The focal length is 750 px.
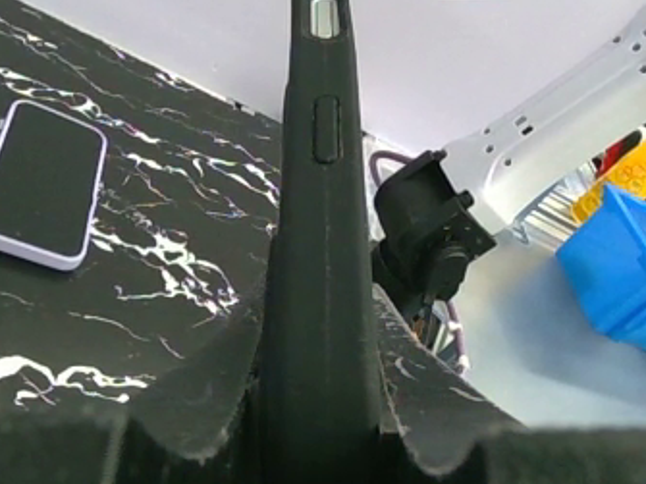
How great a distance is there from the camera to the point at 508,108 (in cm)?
90.7

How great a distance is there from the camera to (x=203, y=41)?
794mm

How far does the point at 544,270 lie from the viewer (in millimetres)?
905

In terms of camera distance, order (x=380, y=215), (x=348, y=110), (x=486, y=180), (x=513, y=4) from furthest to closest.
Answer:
(x=513, y=4), (x=380, y=215), (x=486, y=180), (x=348, y=110)

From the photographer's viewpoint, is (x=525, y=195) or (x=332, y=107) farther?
(x=525, y=195)

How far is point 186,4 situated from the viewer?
2.519ft

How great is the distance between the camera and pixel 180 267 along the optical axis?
1.863 feet

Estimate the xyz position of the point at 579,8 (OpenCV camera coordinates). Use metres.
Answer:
(0.289, -0.263, 0.827)

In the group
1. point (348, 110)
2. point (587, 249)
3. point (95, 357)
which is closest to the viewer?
point (348, 110)

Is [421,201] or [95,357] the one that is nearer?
[95,357]

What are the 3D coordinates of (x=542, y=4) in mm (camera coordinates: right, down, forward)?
(245, -264, 819)

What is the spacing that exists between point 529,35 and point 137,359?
0.591m

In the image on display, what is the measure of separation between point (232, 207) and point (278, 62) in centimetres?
23.4

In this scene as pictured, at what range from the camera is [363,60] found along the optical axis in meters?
0.848

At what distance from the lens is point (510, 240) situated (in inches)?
35.83

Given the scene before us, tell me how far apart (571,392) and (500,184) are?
0.315 metres

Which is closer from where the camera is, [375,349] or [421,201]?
[375,349]

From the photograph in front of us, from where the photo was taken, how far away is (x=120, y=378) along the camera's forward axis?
0.471 meters

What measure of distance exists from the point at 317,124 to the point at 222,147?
0.608 metres

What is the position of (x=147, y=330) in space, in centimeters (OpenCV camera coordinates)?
(-11.7, 5.9, 50.9)

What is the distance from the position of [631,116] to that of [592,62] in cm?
4.8

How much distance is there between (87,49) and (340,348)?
68.2 cm

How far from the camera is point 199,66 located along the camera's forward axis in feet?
2.654
